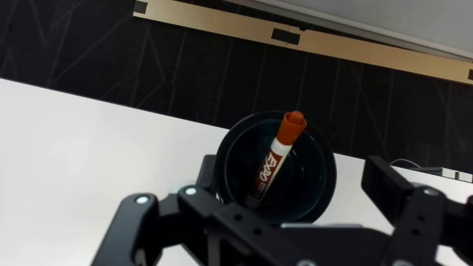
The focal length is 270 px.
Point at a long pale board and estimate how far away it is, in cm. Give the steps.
Pixel: (168, 11)
Opposite edges: (302, 50), (307, 29)
Apparent size = sqrt((307 - 302)^2 + (50 - 29)^2) = 22 px
True size ≈ 9.9 cm
Distance from the camera = focal length * true size / apparent size = 270 * 9.9 / 22 = 121.5 cm
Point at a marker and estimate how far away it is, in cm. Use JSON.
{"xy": [293, 126], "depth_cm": 21.6}
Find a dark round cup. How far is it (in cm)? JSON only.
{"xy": [299, 194], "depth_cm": 27.2}
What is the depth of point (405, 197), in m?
0.122
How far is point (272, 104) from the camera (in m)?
1.131
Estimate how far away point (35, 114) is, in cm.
29.2
